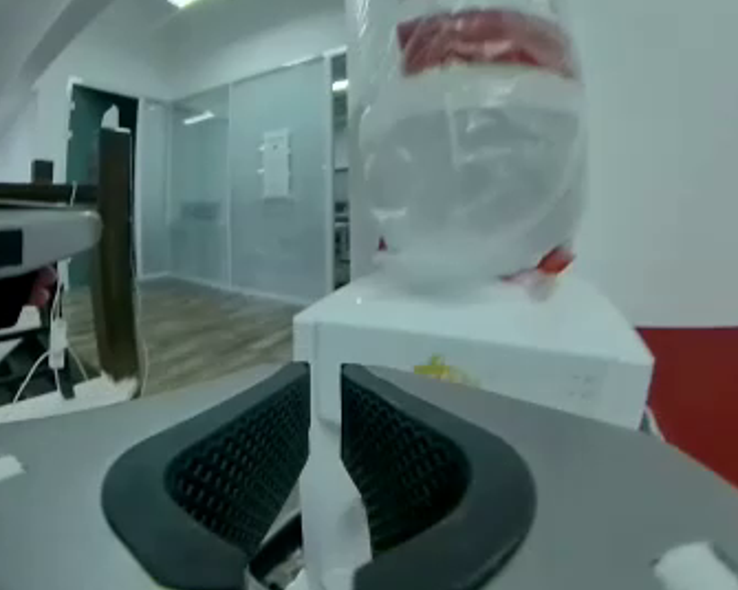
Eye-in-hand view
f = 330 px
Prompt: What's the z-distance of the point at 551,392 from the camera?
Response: 23.0 centimetres

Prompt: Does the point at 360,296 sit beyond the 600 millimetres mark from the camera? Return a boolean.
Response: False

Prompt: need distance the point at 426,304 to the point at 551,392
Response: 12.2 centimetres

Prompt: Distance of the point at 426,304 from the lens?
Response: 30.1 centimetres

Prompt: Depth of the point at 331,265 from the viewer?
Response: 292.3 centimetres

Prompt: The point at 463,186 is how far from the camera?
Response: 24.9 centimetres

